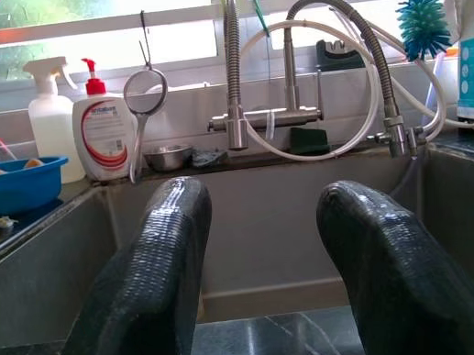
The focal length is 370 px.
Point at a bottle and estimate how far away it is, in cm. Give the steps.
Position in the image: (104, 121)
Edges: (104, 83), (104, 180)
Span in pixels = 180 - 83 = 97 px
Physical span ≈ 15.2 cm
Distance from the camera = focal length · physical span / span in pixels = 370 · 15.2 / 97 = 58.0 cm
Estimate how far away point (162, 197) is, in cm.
8.6
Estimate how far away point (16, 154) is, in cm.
59.4
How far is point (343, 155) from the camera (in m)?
0.584
